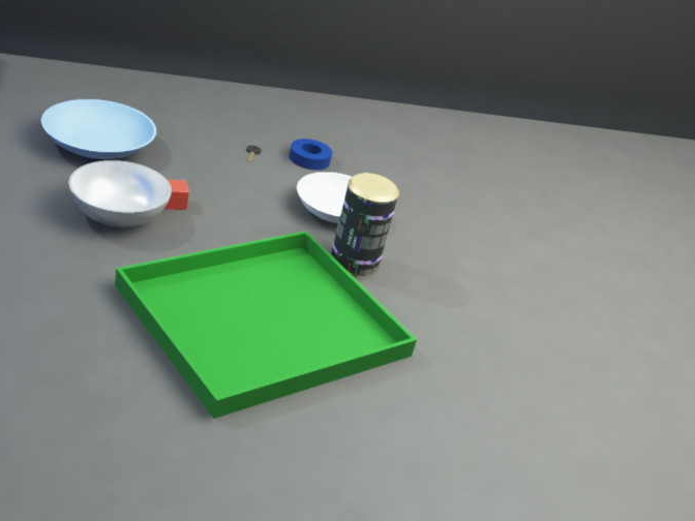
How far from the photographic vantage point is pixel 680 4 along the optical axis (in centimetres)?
182.4

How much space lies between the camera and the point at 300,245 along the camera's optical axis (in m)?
1.281

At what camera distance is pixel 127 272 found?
1133mm

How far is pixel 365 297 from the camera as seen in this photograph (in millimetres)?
1190

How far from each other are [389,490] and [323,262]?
0.378 m

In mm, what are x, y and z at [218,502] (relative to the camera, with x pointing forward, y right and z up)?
(902, -120, -226)

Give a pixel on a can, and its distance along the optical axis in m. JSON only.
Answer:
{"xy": [364, 223], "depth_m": 1.213}

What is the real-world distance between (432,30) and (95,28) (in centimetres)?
59.8

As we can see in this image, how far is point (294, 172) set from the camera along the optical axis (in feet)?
4.787

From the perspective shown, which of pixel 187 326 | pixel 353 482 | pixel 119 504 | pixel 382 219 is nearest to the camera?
pixel 119 504

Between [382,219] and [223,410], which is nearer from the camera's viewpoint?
[223,410]

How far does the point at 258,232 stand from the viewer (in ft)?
4.266

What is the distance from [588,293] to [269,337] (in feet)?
1.610

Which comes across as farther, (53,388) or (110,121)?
(110,121)

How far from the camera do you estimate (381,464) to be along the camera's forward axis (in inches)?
38.80

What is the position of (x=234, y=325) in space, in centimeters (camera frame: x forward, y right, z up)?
(112.0, -13.1, -7.5)

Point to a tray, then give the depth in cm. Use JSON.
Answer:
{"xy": [261, 319], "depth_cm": 113.8}

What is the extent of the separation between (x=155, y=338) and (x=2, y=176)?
37.7cm

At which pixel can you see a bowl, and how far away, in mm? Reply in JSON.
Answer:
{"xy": [119, 192], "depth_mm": 1293}

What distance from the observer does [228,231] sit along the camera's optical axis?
4.223 ft
